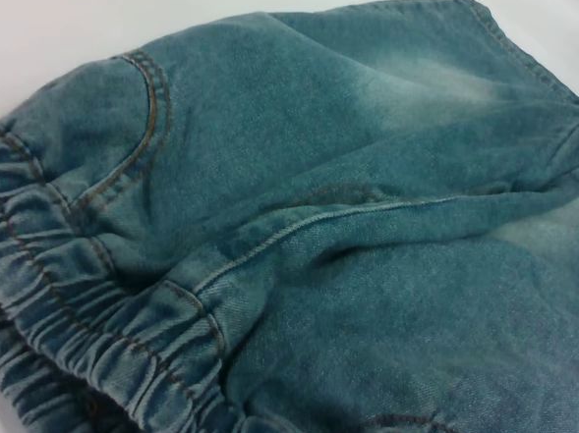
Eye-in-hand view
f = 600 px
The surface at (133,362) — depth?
18.3 cm

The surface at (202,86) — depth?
27.3 cm

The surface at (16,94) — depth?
27.0 cm

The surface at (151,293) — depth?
20.2 cm

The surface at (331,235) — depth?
25.0 cm

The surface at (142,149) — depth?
23.7 cm

